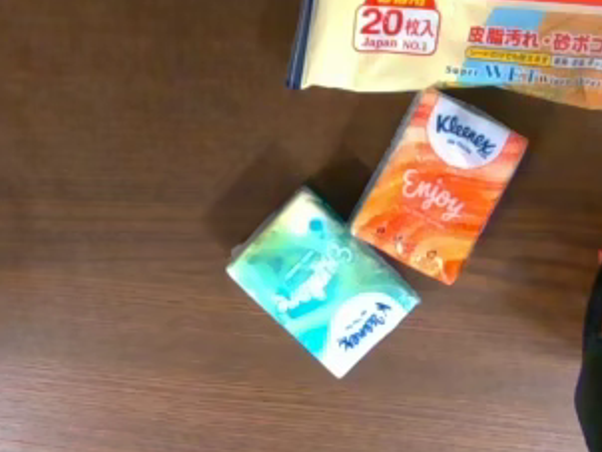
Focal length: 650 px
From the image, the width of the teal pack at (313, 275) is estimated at 2 inches.
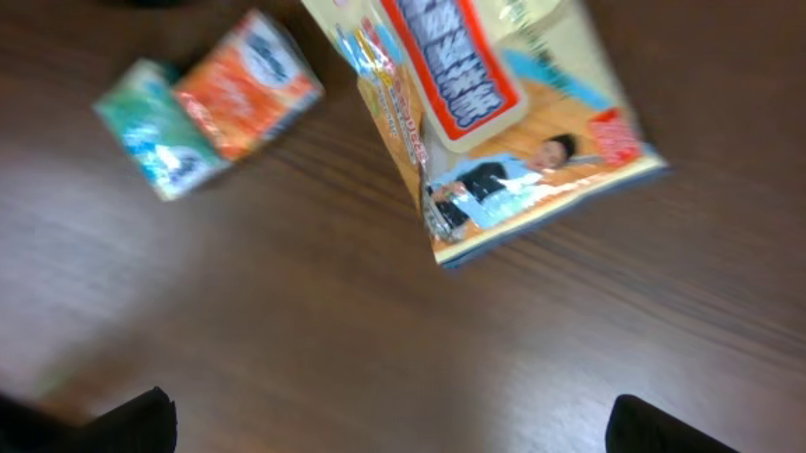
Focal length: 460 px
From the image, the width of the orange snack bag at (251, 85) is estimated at 3 inches.
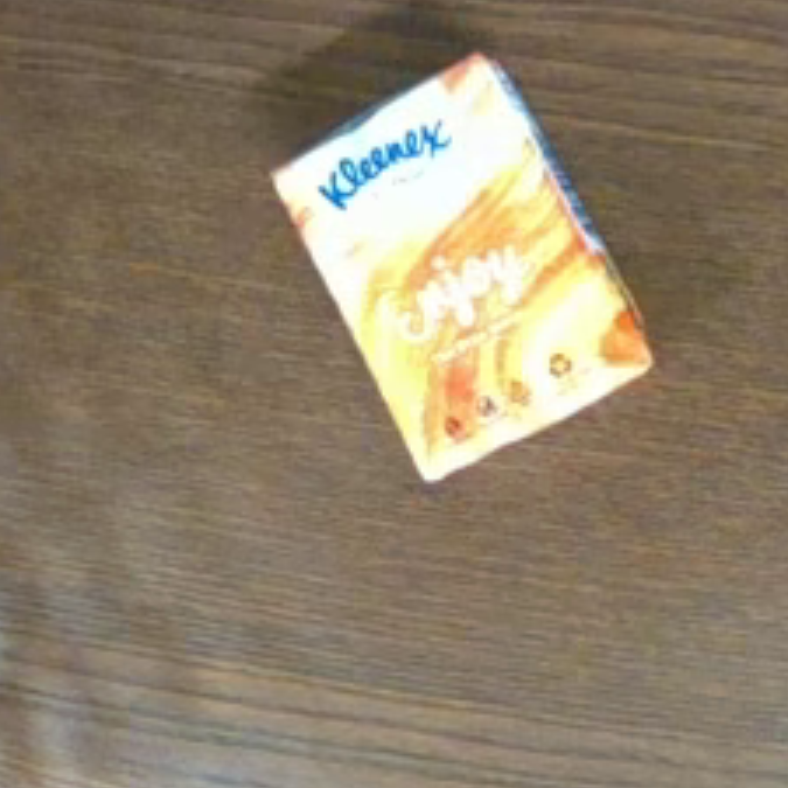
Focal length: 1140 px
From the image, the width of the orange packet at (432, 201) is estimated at 2 inches.
